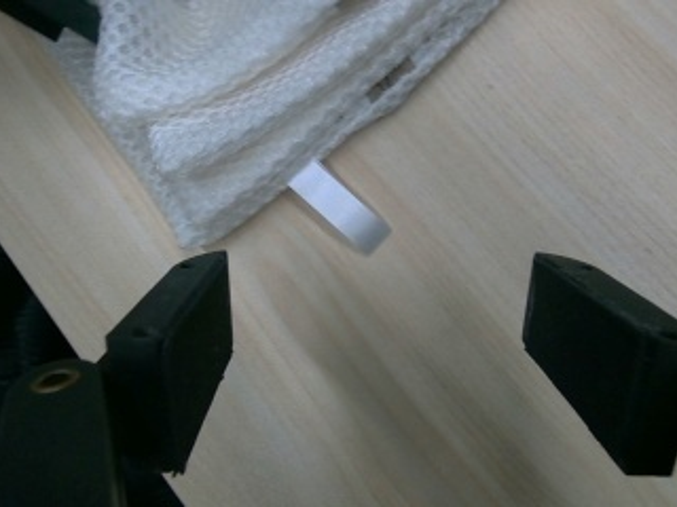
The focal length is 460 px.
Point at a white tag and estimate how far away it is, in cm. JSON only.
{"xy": [339, 208], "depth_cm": 13.0}
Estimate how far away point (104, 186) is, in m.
0.145
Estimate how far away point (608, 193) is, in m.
0.120
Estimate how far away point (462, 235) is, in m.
0.126
